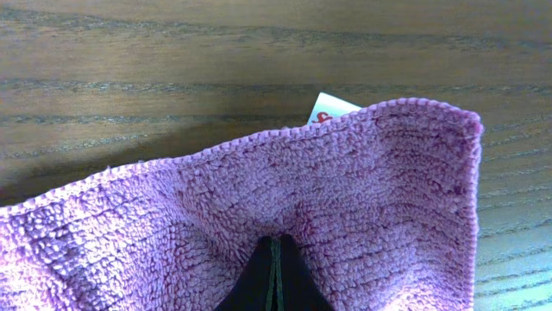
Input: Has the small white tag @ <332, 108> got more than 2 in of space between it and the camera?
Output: yep
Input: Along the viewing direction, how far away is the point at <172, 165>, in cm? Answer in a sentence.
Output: The point at <172, 165> lies at roughly 8.5 cm from the camera.
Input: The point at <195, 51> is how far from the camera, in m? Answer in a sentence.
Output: The point at <195, 51> has a depth from the camera of 0.092 m.
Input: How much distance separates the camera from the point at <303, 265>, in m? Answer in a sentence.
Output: From where the picture was taken, the point at <303, 265> is about 0.071 m away.
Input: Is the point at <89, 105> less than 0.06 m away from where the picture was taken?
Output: nope
